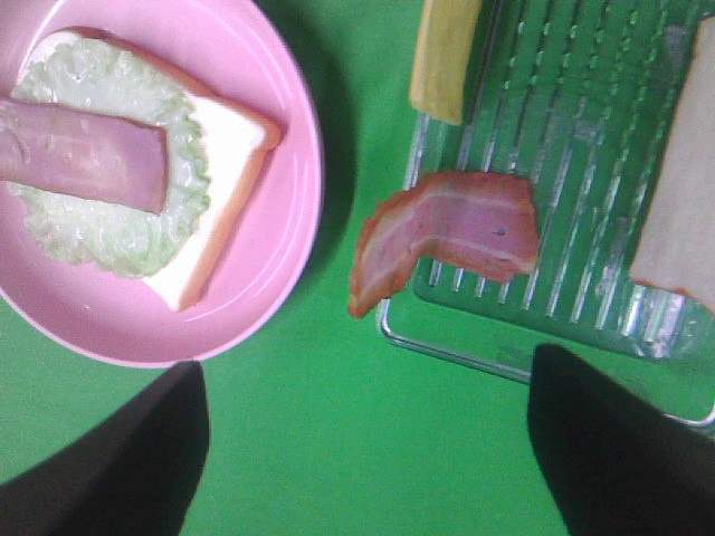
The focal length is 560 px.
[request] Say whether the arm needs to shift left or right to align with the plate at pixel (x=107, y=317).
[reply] left
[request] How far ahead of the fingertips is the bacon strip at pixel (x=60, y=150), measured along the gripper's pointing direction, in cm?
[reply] 17.5
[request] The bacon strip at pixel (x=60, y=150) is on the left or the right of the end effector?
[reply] left
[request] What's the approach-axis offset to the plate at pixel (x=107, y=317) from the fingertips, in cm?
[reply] 17.5
